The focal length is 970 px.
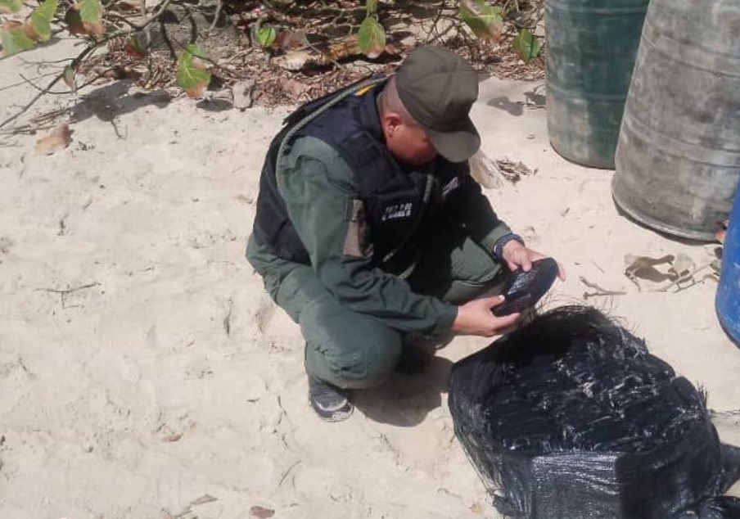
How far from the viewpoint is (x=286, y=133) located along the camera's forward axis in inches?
97.3

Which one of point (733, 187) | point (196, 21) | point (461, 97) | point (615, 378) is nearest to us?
point (461, 97)

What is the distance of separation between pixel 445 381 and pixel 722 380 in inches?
30.6

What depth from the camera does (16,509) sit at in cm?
246

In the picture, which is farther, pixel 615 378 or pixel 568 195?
pixel 568 195

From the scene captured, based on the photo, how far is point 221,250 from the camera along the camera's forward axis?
3414 mm

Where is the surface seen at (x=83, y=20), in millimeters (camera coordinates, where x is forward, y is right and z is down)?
(4297, -1266, -1060)

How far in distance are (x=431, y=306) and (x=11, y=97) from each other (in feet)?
9.60

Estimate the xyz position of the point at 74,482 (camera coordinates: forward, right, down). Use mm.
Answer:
(2533, -772, 582)

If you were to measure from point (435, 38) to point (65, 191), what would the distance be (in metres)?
2.03

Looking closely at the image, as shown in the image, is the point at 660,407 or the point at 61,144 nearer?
the point at 660,407

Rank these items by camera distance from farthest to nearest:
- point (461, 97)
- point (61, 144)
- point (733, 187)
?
point (61, 144) > point (733, 187) > point (461, 97)

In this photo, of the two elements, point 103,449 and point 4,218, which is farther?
point 4,218

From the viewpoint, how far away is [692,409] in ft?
7.88

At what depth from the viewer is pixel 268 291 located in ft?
9.37

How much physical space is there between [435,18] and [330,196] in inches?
115

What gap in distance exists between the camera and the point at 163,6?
4.66 metres

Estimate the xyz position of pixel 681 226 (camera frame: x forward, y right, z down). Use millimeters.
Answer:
(3314, 1063, -113)

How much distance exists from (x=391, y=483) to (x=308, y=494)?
0.22 meters

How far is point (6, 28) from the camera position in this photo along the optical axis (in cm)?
427

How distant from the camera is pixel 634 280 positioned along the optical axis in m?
3.15

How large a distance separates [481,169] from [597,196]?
0.44 m

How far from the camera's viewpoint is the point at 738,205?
2.68 metres
